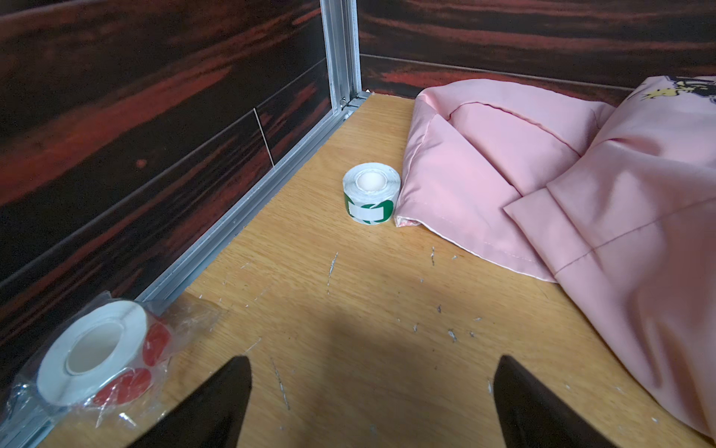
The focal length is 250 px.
Edge to edge, how wide is the white tape roll seen at [371, 181], in cm? Round it. Return JSON. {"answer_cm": 5}
